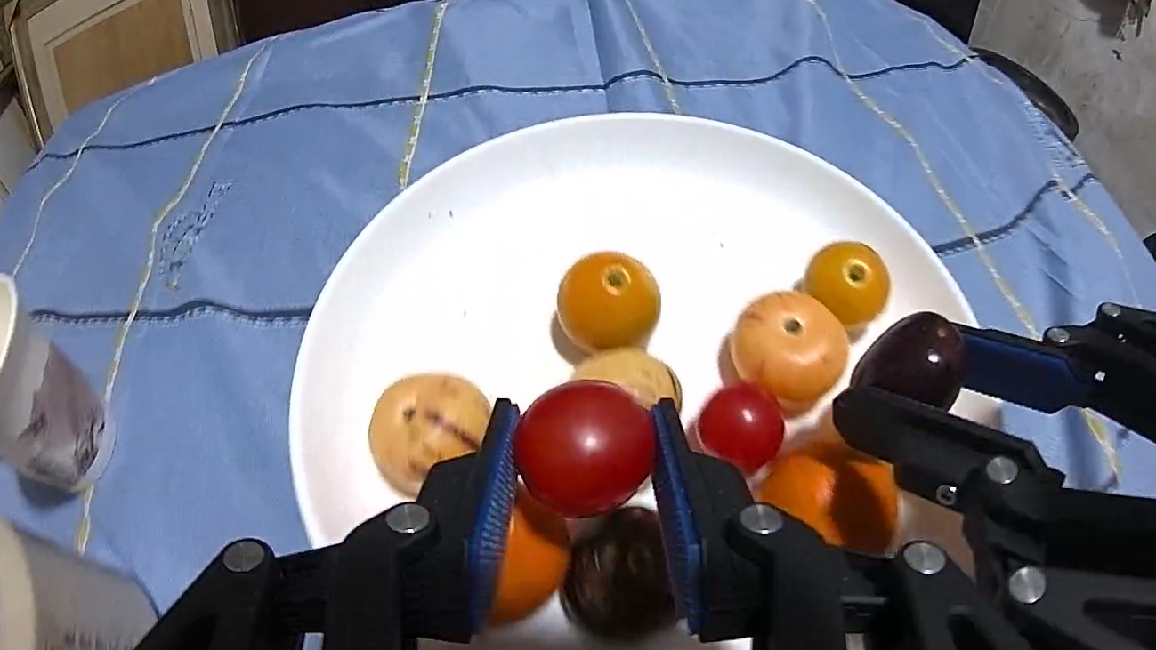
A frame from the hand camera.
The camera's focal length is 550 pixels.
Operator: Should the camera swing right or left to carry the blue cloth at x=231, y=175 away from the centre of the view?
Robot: right
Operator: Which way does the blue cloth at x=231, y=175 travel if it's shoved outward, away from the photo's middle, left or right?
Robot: left
